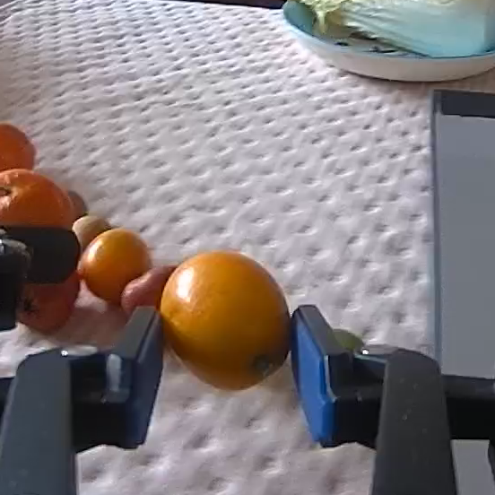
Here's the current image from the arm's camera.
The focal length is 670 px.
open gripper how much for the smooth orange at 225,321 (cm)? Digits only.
2.7
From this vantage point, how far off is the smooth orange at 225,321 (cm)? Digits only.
13.7
